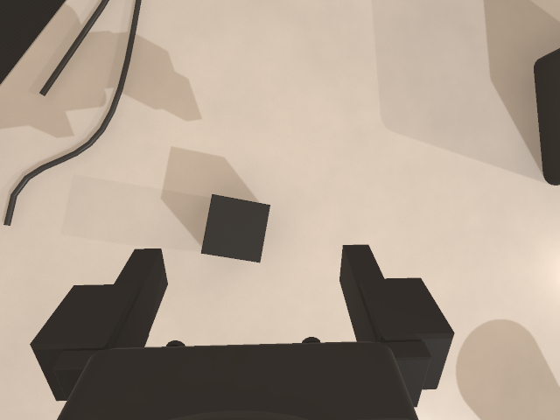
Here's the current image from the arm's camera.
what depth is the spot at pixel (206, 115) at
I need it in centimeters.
Looks like 23.1 centimeters.
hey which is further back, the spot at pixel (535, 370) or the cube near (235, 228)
The spot at pixel (535, 370) is deeper.
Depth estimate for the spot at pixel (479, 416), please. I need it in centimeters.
It's about 25.8 centimeters away.
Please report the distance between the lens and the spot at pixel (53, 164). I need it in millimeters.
The camera is 212 millimeters from the spot at pixel (53, 164).
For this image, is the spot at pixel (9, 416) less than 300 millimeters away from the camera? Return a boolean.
true
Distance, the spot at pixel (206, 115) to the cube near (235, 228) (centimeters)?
It comes to 8.3 centimeters.
